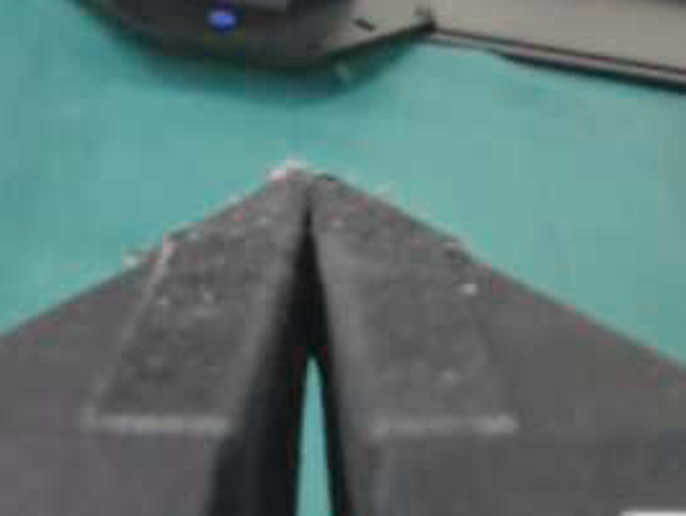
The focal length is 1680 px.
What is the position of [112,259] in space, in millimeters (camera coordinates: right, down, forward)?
(-87, 0, 632)

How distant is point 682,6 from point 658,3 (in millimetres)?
13

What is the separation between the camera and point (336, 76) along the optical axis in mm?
783

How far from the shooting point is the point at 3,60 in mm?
737

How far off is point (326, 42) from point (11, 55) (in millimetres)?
142

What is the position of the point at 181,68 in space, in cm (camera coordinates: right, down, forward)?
(-7.3, -8.6, 76.0)

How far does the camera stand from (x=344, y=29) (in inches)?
30.37

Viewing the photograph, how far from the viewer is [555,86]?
2.671 ft

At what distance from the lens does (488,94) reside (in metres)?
0.796

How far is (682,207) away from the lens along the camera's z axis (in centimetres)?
74.3

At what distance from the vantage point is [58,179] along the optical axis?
0.669 meters

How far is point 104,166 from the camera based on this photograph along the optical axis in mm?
684

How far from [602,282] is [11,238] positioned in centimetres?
23.6

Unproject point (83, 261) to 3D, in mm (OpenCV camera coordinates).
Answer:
(-97, 1, 629)

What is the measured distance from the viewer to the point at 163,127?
2.352ft
